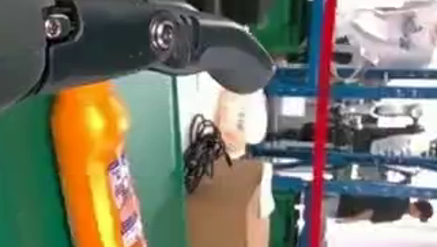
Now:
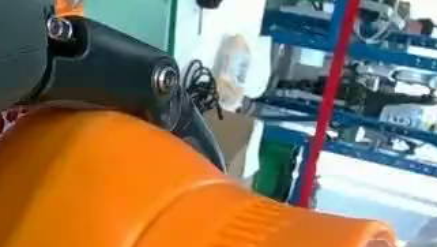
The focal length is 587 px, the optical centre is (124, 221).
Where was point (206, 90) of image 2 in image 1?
[212, 140]
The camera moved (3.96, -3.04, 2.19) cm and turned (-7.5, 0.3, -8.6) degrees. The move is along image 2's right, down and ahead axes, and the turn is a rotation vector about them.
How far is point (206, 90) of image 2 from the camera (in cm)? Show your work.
In image 1: (212, 140)
Lens distortion: small
Without the rotation = (212, 140) rotated by (7.5, -0.3, 8.6) degrees = (228, 75)
Parallax in x = 228 − 206 = 22 px
Pixels from centre = 228 − 124 = 104 px
Depth = (focal length × move right − pixels from centre × move ahead) / parallax = (587 × 3.96 − 104 × 2.19) / 22 = (2324.52 − 227.76) / 22 = 2096.76 / 22 = 95.3 cm
